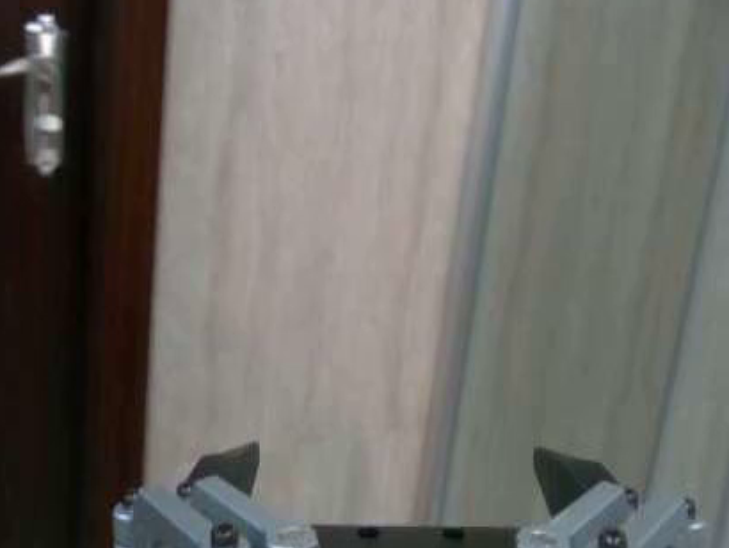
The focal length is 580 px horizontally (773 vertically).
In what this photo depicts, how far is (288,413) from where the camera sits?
0.90m

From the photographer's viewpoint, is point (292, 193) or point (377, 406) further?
point (377, 406)

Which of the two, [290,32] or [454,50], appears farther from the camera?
[454,50]

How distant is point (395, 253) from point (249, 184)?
25.5 cm

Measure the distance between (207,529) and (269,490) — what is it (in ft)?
2.61

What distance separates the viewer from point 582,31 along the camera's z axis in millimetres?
865

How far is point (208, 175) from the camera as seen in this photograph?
2.527 ft

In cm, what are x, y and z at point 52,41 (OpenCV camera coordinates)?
(-39.0, -21.8, 72.7)

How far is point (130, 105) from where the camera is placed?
68.8cm

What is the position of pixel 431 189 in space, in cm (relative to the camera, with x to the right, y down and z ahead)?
(11.0, -10.4, 94.1)

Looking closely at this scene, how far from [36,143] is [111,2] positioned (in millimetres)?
178

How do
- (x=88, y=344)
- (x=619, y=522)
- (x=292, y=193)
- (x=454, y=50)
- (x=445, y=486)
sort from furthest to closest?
(x=445, y=486), (x=454, y=50), (x=292, y=193), (x=88, y=344), (x=619, y=522)

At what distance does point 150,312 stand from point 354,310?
30.9 centimetres

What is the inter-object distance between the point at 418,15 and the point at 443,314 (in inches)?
14.50

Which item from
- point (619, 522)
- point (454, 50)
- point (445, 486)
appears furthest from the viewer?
point (445, 486)

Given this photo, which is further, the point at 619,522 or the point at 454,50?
the point at 454,50

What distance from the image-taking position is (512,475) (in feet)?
3.79

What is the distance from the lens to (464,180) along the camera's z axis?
0.96m

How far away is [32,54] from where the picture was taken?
2.363ft

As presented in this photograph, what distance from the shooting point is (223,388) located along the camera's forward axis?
83.7cm

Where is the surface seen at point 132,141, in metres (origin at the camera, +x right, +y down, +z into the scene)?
(-0.277, -0.120, 0.698)

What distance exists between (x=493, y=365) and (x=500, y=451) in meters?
0.15

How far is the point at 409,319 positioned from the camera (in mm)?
968
